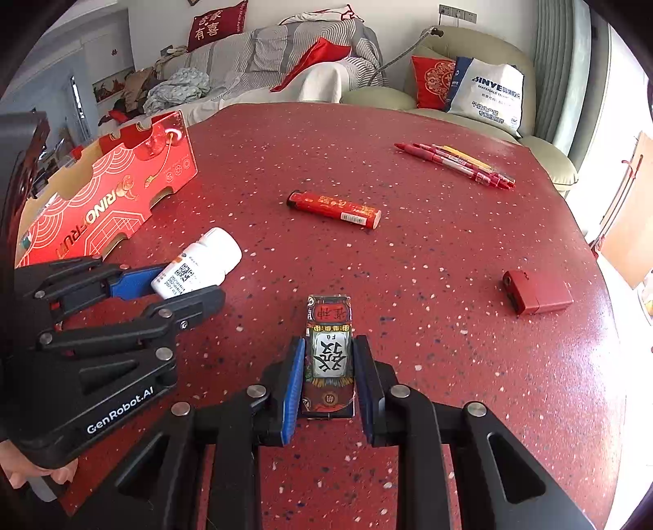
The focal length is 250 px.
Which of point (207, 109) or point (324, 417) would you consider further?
point (207, 109)

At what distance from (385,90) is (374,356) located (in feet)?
3.744

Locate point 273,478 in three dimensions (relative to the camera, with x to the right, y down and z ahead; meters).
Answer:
(-0.026, 0.092, 0.087)

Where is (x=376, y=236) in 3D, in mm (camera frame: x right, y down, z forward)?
(35, -32, 184)

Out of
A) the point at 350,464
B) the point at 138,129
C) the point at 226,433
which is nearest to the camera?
the point at 226,433

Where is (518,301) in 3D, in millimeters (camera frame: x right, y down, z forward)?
(130, 16, 136)

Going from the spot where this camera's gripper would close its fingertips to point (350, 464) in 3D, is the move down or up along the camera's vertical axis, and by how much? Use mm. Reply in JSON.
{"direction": "down", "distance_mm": 49}

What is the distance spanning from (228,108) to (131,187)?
49.5cm

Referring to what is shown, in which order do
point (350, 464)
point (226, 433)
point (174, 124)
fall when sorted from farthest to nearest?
point (174, 124)
point (350, 464)
point (226, 433)

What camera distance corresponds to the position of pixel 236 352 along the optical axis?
0.129 meters

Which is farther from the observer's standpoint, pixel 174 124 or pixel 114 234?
pixel 174 124

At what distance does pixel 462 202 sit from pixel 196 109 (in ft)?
5.227

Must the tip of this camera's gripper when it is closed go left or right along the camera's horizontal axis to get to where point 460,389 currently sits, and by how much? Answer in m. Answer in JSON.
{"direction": "right", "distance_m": 0.069}

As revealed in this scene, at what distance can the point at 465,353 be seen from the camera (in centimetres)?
12.4

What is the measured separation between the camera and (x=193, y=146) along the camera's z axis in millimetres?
343

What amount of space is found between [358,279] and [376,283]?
12 millimetres

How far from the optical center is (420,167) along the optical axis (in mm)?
260

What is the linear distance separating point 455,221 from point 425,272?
7.4 centimetres

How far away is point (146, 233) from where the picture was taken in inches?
7.78

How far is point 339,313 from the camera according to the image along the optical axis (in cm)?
13.0

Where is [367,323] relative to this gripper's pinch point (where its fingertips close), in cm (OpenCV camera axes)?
(2.1, -1.2, 1.1)

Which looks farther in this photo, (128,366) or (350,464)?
(350,464)

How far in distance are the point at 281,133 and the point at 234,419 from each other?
1.271ft

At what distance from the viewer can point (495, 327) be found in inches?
5.21

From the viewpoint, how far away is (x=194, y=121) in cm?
113.3

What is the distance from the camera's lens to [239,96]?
3.325 feet

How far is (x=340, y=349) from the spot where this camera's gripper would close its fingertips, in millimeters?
14
